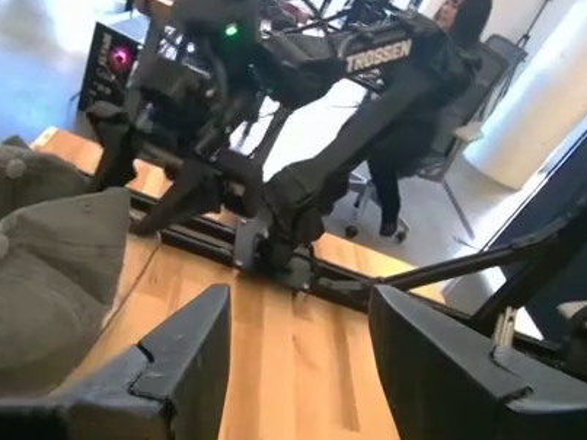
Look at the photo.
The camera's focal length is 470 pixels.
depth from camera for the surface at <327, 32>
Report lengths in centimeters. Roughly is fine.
It's about 51 cm away.

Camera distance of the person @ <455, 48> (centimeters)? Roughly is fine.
Roughly 57 cm from the viewpoint.

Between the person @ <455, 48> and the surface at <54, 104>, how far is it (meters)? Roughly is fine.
Somewhere around 2.49 m.

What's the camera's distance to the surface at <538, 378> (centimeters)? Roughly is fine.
7 cm.

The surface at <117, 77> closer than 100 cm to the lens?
Nope

